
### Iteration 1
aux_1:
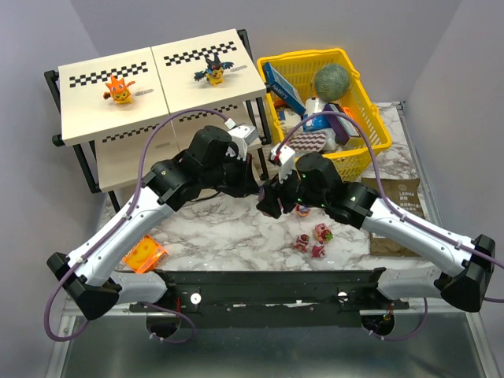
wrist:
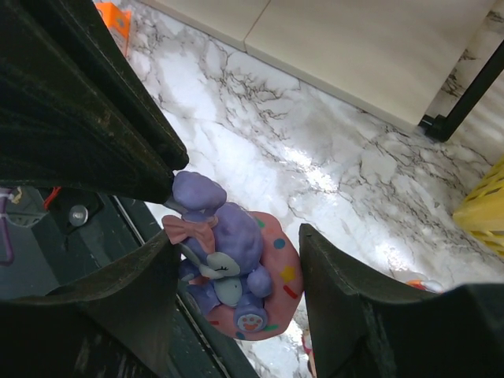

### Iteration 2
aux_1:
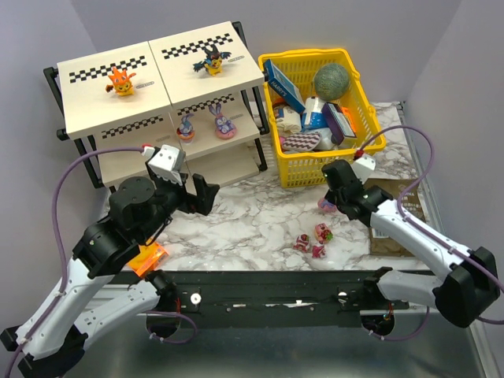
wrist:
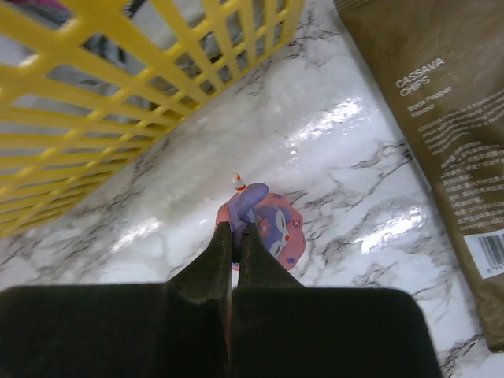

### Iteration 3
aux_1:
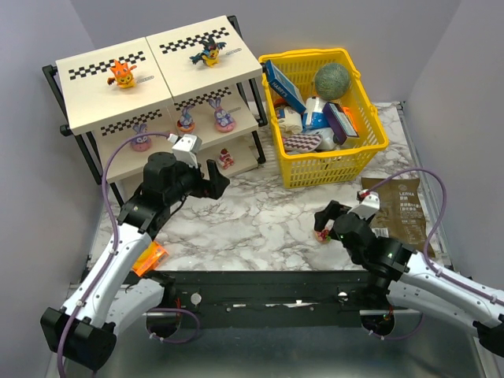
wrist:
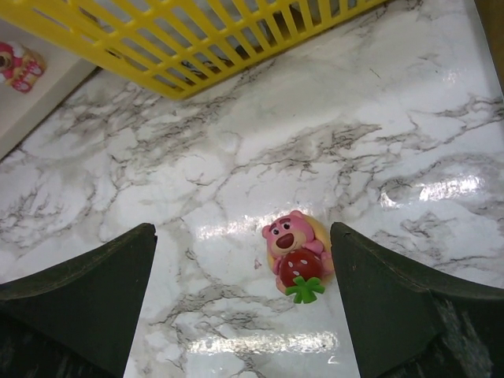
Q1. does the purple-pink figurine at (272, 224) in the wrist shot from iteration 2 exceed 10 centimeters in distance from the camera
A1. Yes.

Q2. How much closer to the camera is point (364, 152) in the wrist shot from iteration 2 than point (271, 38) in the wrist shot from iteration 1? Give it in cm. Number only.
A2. 14.5

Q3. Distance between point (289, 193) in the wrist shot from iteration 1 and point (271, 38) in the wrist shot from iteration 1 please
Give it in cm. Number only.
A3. 19.3

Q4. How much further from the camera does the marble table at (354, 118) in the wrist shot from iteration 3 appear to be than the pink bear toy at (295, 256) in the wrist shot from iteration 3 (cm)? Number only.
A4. 5.3

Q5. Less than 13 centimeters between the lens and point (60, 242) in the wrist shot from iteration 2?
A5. No.

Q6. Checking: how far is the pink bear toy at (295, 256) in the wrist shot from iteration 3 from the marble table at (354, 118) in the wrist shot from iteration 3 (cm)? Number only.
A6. 13.1

